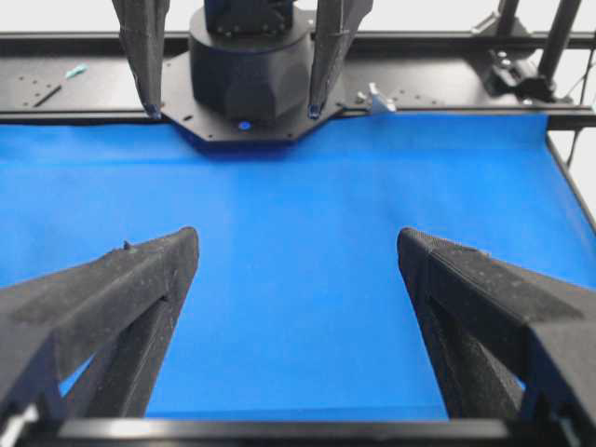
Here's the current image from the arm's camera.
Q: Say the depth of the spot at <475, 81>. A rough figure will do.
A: 71 cm
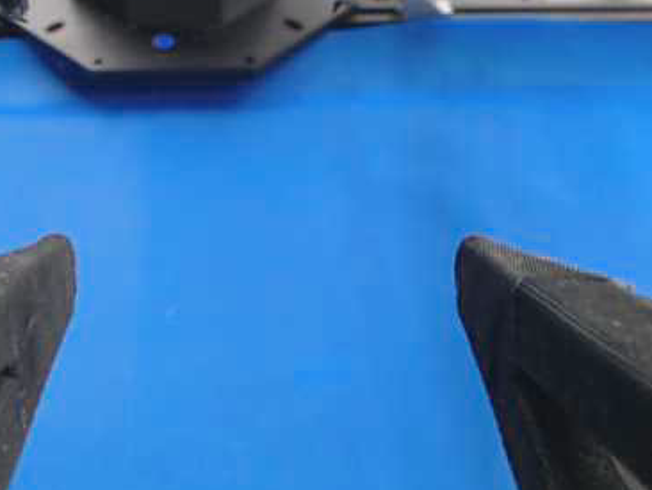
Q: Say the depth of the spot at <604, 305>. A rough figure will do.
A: 13 cm
